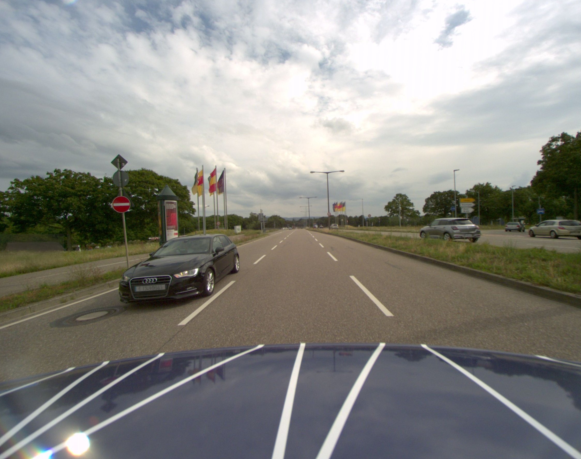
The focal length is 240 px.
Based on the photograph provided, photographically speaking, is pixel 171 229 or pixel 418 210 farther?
pixel 418 210

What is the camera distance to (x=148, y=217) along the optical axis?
1587 inches

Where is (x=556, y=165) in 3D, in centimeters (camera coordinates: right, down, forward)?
(3080, -736, 2542)

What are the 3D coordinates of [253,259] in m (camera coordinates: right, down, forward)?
(-1.84, 1.54, 12.08)

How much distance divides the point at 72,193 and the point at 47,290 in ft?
120

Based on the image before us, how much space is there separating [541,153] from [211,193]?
74.7m

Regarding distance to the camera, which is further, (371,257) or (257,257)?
(257,257)

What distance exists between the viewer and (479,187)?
61.4 m

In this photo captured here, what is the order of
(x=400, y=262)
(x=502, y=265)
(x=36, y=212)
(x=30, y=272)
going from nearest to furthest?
(x=502, y=265)
(x=400, y=262)
(x=30, y=272)
(x=36, y=212)

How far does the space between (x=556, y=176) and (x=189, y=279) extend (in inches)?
1521

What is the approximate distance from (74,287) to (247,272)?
5.10 metres

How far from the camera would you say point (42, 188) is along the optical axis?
107ft

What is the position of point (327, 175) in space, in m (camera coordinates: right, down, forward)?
(6.34, -8.98, 38.72)

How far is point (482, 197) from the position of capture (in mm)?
61516

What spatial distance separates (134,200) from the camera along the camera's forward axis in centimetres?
3667

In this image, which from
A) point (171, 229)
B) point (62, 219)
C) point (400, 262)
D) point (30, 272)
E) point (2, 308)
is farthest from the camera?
point (62, 219)

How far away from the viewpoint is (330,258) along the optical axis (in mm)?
11690

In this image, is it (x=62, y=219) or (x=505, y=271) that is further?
(x=62, y=219)

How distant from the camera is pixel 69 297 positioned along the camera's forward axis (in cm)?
651

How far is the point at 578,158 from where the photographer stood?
984 inches

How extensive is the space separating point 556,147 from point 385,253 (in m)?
32.3

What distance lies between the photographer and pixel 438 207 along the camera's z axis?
6315 cm

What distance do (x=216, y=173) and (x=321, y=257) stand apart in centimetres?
6338
